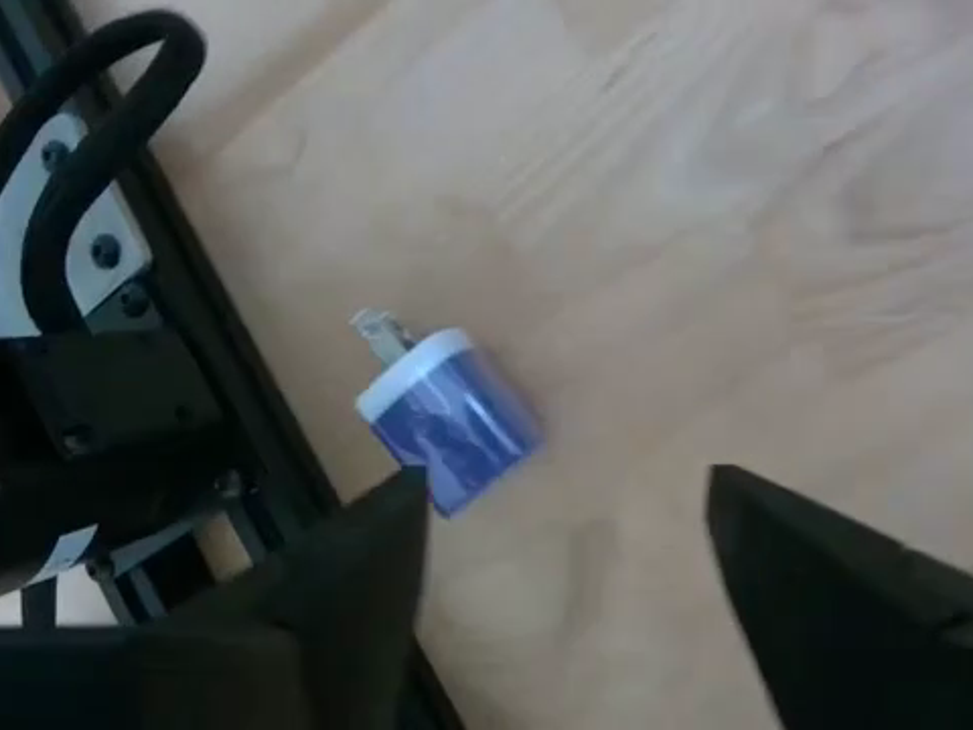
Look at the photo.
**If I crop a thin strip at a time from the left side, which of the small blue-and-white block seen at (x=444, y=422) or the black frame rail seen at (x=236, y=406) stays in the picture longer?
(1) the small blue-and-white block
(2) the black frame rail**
(1) the small blue-and-white block

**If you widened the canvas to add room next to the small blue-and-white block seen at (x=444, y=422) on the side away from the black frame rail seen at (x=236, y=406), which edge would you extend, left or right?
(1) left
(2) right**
(2) right

